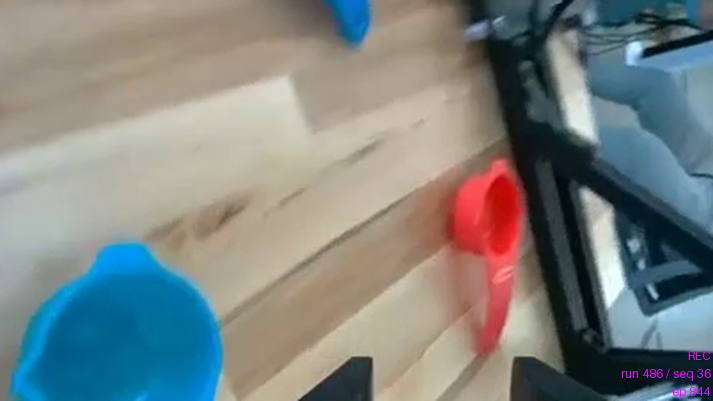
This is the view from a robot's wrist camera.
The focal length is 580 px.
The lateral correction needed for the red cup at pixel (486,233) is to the right.
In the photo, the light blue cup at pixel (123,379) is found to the left of the gripper.
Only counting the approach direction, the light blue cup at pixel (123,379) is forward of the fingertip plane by 0.096 m.
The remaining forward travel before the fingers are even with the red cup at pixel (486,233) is 0.292 m.
